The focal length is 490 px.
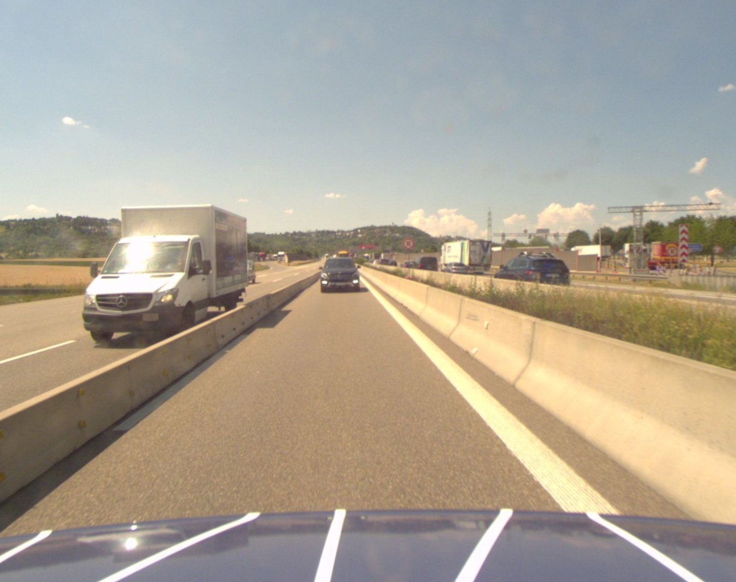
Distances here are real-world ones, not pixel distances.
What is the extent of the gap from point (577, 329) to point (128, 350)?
325 inches

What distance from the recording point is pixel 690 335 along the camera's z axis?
5.46m

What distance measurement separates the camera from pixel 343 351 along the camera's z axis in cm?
911

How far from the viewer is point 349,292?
24.6m

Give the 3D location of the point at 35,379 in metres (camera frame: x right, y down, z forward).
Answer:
(-5.07, 1.34, 7.26)

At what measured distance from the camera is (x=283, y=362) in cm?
825

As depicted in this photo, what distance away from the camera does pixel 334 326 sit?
12.5 m

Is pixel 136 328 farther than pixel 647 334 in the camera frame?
Yes

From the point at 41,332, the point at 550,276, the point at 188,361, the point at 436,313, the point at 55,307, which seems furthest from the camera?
the point at 55,307

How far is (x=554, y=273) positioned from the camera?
681 inches

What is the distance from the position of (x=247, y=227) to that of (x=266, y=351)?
24.8 ft

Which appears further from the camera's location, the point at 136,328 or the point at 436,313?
the point at 436,313

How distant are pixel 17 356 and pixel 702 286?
34.4 metres

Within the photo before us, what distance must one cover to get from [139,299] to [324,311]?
7.59 metres

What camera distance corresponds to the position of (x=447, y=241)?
68366mm

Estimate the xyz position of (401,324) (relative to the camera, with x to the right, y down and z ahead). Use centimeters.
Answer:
(78, 83, 1246)

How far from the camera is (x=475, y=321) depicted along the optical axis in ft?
26.7

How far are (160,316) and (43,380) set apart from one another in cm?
242

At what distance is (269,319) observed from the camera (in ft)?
46.8

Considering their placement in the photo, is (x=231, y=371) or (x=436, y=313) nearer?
(x=231, y=371)

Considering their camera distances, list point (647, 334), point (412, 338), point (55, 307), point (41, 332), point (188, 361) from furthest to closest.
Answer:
point (55, 307) > point (41, 332) > point (412, 338) > point (188, 361) > point (647, 334)

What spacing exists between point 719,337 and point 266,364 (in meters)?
6.03

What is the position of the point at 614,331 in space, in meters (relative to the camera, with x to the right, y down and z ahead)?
(3.23, 0.52, 6.71)
